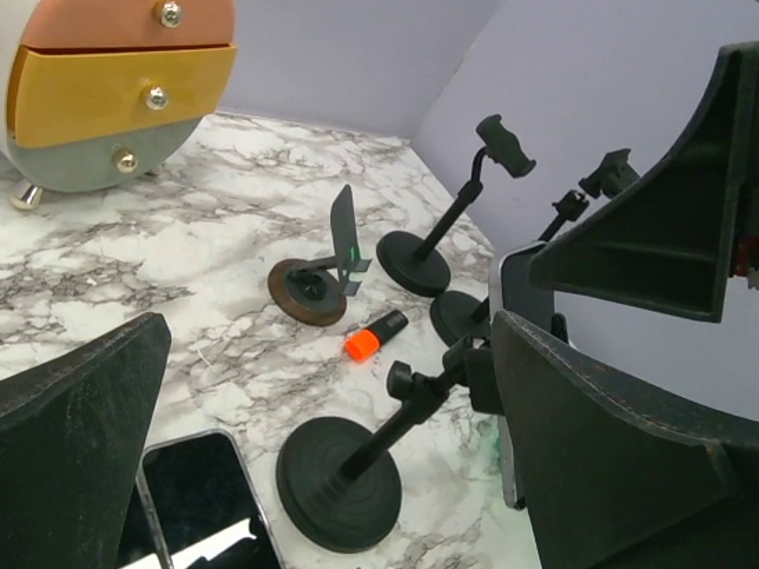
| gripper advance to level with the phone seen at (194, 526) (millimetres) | 13 |
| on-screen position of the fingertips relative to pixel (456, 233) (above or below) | below |
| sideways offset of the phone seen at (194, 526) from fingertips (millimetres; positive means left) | +102 |
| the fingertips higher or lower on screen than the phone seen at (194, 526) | higher |
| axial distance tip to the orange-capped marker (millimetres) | 211 |
